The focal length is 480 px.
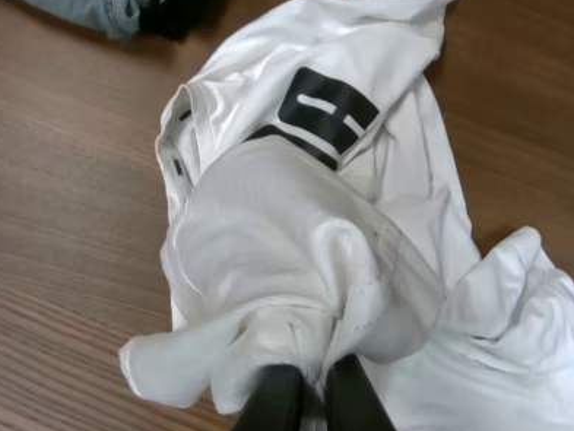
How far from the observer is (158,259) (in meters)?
0.388

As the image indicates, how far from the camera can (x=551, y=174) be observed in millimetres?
424

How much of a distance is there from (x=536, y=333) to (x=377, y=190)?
0.173 metres

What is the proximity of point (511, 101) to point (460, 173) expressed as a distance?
3.56 inches

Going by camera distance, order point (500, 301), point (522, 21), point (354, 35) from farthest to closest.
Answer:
point (522, 21), point (354, 35), point (500, 301)

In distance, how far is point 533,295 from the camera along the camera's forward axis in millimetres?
373

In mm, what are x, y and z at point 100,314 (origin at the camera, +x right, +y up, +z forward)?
(-144, -76, 379)

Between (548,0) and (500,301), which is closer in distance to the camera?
(500,301)

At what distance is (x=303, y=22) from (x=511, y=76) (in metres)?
0.207

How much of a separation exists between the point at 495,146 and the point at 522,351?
0.592ft

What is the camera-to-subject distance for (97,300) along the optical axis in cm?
38.0

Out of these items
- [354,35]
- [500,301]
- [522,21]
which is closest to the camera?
[500,301]

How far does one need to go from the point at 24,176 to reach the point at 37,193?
18 millimetres

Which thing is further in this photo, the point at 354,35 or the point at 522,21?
the point at 522,21

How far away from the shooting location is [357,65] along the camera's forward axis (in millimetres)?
388

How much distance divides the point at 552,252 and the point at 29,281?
44.0 centimetres

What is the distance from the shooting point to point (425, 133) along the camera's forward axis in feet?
1.343

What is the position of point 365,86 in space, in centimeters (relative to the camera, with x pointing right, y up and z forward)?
(6.6, 10.6, 38.6)

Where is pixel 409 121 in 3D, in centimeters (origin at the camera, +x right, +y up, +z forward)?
(10.7, 8.1, 40.3)

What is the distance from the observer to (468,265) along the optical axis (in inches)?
14.61

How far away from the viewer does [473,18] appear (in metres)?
0.440

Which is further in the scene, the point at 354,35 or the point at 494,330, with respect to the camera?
the point at 354,35

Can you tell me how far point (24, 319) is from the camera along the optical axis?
0.375m
